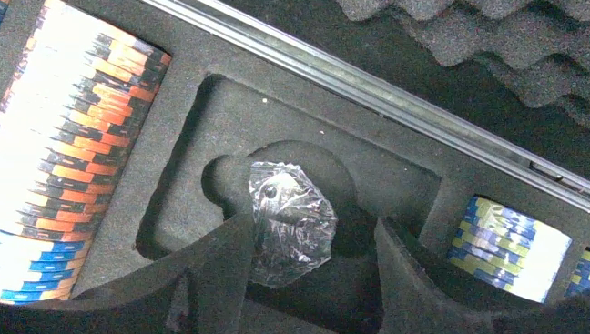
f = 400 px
point column 400, row 312 distance to camera (millimeters) = 101
point column 29, row 276 distance from viewpoint (millimeters) = 123
far object point column 513, row 2 vs point column 45, row 253 = point column 45, row 253
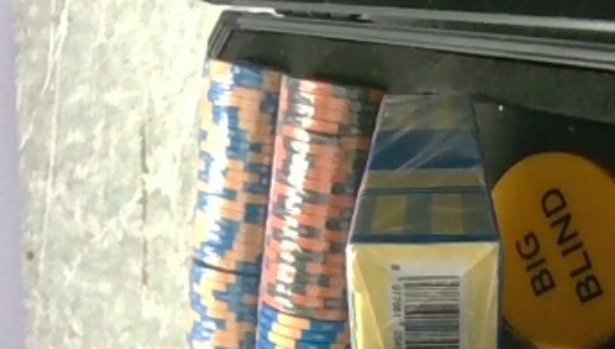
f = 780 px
point column 310, row 149 distance to camera (millimeters) = 221
point column 336, row 187 distance from viewpoint (millimeters) = 218
far object point column 197, row 242 vs point column 444, row 315 = point column 197, row 242
